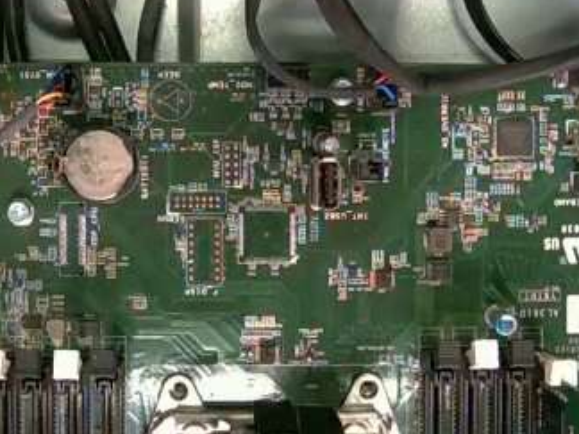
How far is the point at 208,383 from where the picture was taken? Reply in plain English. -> The point at 208,383 is at a depth of 8.3 inches.
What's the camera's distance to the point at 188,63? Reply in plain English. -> In camera coordinates, the point at 188,63 has a depth of 8.1 inches.
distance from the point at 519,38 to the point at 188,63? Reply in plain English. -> A straight line from the point at 519,38 to the point at 188,63 would be 4.1 inches long.
